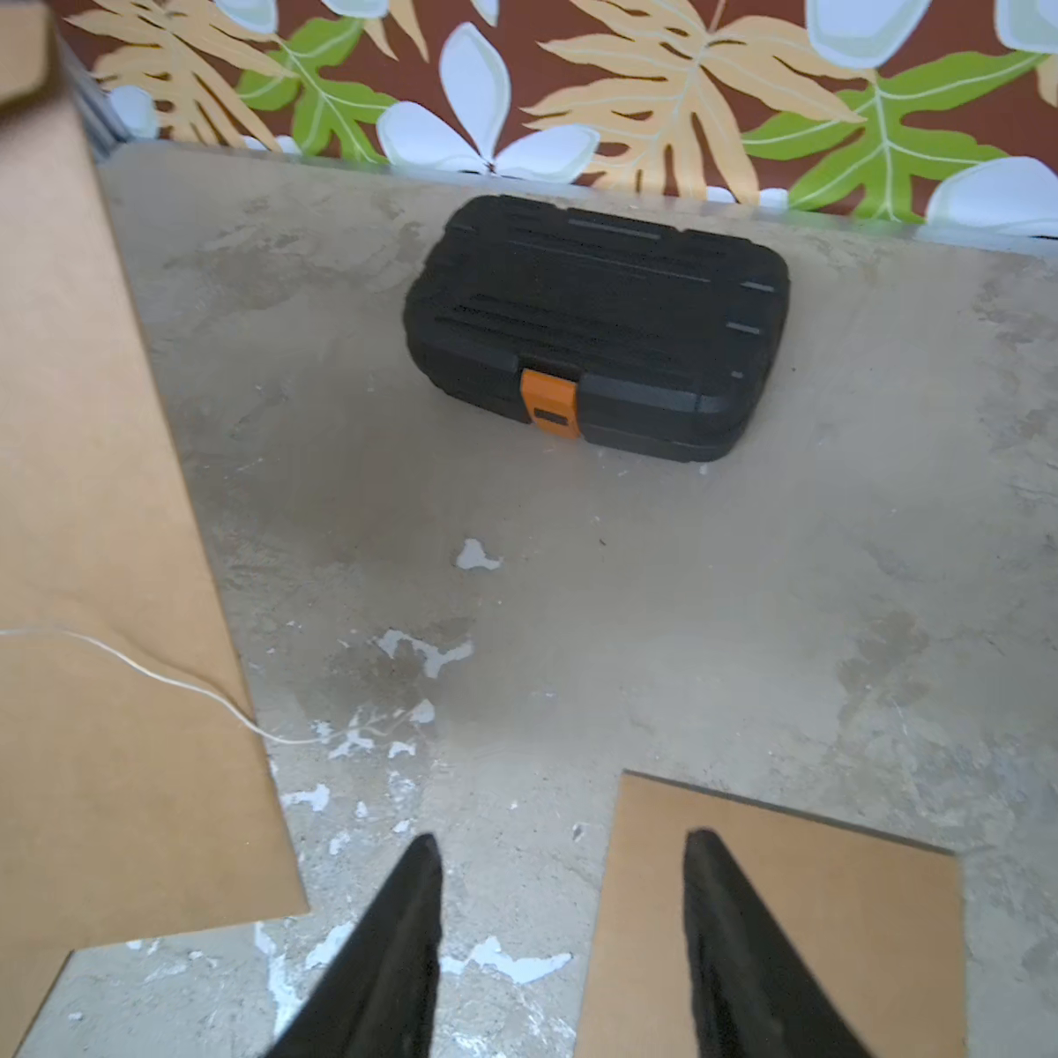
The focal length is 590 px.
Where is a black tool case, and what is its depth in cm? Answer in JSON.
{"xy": [599, 324], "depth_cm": 38.6}
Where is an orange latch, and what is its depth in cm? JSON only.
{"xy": [553, 394], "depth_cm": 38.4}
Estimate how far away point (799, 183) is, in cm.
49.7
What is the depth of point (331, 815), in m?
0.348
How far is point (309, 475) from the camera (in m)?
0.449
